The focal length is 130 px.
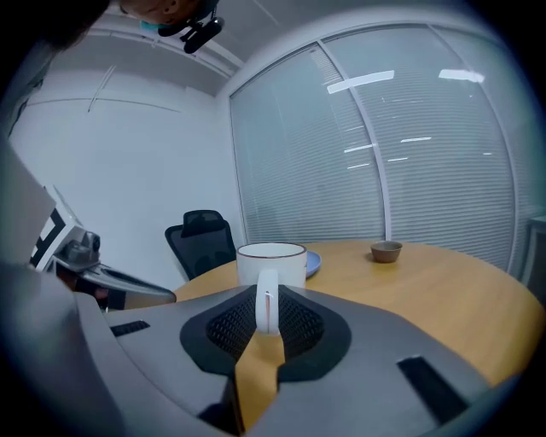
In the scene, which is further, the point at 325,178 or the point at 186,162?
the point at 186,162

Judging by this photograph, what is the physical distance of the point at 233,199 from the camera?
1158mm

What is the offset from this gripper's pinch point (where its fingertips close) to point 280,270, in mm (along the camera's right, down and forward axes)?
(15, -7, 7)

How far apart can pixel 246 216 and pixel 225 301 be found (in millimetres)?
1100

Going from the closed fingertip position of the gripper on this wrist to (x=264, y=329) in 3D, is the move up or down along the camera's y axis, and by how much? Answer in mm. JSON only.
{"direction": "down", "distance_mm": 37}

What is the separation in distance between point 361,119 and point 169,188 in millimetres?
1434

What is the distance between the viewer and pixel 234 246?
40.24 inches

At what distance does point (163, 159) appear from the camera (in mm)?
825

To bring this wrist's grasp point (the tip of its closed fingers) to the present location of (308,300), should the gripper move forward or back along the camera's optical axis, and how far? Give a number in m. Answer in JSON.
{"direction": "back", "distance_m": 0.028}

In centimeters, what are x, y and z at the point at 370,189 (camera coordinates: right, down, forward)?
(54.1, -16.8, 59.7)

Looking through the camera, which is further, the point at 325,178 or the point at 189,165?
the point at 189,165

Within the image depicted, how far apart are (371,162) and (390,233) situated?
39.8cm

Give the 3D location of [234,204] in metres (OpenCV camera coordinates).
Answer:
(-0.349, -0.147, 1.155)

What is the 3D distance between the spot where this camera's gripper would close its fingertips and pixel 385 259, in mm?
420

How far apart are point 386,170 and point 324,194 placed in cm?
37.9

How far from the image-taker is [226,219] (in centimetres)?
121.5

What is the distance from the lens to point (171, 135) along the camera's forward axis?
869 millimetres

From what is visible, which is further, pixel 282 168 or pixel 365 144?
pixel 282 168

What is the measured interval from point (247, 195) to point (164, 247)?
80.7 cm

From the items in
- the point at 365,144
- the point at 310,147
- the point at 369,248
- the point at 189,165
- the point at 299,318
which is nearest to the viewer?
the point at 299,318

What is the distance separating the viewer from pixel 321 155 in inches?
28.75

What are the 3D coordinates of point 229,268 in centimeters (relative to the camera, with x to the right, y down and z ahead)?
(-18.1, 20.2, 50.9)

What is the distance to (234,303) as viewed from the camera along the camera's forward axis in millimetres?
72

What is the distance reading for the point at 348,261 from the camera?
40.3 centimetres

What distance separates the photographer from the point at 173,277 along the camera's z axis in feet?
2.700

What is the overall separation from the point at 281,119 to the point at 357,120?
0.547 metres

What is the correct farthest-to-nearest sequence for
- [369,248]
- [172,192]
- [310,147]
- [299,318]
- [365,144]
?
[172,192], [310,147], [365,144], [369,248], [299,318]
